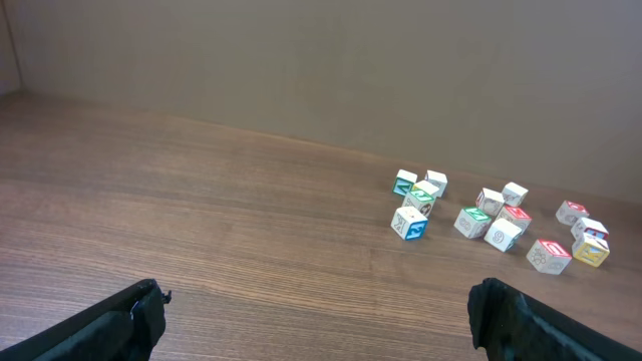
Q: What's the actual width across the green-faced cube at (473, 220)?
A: 41 millimeters
